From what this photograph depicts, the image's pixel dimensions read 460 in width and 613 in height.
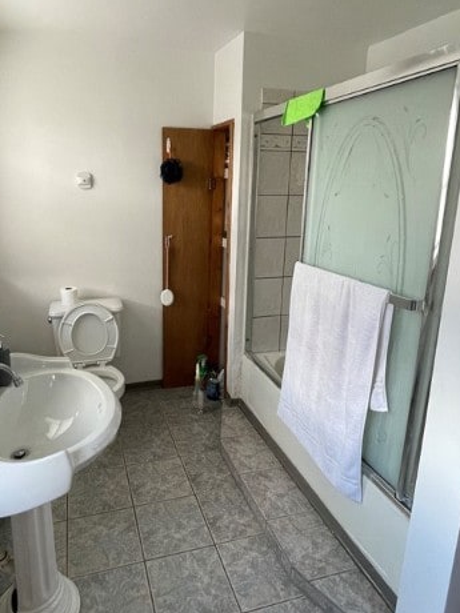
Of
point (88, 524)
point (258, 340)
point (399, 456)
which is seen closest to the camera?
point (399, 456)

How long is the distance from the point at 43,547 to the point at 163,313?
168 centimetres

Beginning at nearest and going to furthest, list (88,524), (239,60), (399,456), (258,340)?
(399,456), (88,524), (239,60), (258,340)

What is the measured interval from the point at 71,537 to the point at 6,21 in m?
2.58

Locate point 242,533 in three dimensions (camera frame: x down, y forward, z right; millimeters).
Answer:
(1012, 1881, 38)

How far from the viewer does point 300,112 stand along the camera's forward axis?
184 cm

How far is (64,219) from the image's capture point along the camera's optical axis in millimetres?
2434

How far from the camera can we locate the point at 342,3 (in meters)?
1.85

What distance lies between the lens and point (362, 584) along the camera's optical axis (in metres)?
1.66

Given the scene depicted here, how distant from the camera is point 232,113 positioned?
236 cm

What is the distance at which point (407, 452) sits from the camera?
5.00 ft

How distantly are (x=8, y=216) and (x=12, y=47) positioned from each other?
0.95m

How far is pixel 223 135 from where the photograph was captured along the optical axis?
8.54ft

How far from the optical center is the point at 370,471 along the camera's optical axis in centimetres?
168

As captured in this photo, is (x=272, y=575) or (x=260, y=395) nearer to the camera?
(x=272, y=575)

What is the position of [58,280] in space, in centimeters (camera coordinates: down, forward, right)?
(-18, 252, -114)

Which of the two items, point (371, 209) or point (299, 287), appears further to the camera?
point (299, 287)

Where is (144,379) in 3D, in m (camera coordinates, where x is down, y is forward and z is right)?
(0.53, 2.96, -0.65)

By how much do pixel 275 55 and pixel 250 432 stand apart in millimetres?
2228

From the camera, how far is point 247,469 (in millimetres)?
2228

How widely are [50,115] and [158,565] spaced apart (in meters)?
2.40

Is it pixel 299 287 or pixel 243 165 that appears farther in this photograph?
pixel 243 165

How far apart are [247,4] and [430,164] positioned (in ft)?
3.97
